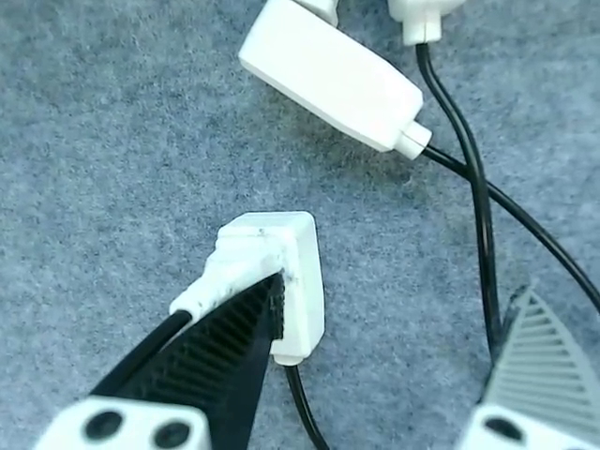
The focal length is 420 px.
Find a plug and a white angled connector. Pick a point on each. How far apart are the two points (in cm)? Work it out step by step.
Plug: pixel (419, 16), depth ≈ 10.5 cm
White angled connector: pixel (344, 83), depth ≈ 10.7 cm
Difference in the image plane ≈ 2.4 cm
Depth difference = 10.7 − 10.5 = 0.2 cm
Straight-line distance = √(difference in the image plane² + depth difference²) = √(2.4² + 0.2²) = 2.4 cm
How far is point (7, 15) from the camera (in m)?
0.147
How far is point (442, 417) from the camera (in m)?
0.164
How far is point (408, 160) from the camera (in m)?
0.138
